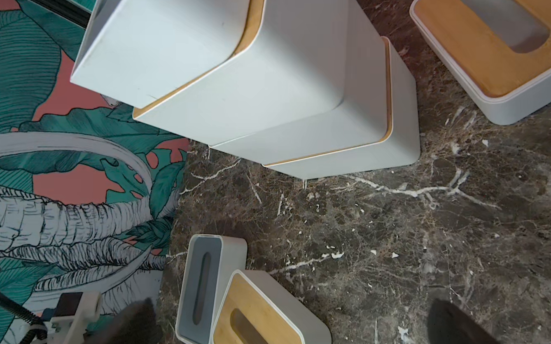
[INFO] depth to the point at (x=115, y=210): 755 mm
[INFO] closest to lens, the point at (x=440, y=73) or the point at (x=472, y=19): the point at (x=472, y=19)
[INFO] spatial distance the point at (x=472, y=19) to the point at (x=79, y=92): 830 mm
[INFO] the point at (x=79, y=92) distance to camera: 713 mm
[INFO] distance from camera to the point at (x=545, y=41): 254 mm
